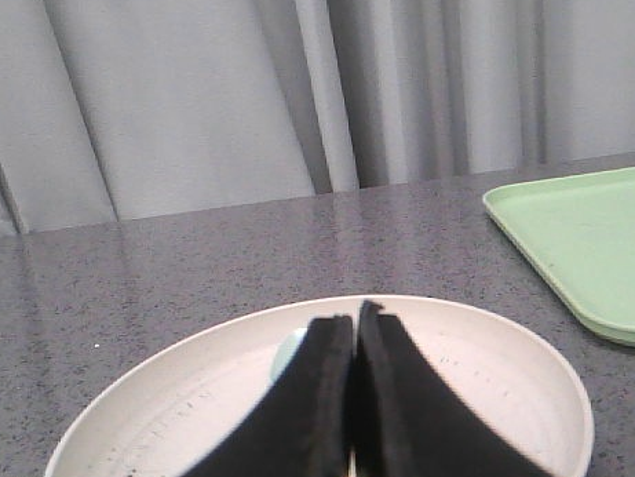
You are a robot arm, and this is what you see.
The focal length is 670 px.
Point x=314, y=385 has a depth from the camera of 9.3 centimeters.
The Euclidean distance from the off-white plate seen at x=504, y=372 to point x=452, y=371 measures 2.7 centimeters.
Relative to the camera, the off-white plate seen at x=504, y=372 sits at a depth of 29.6 centimeters.
Between point x=387, y=458 and point x=452, y=371, the nearer to the camera turns out to be point x=387, y=458.
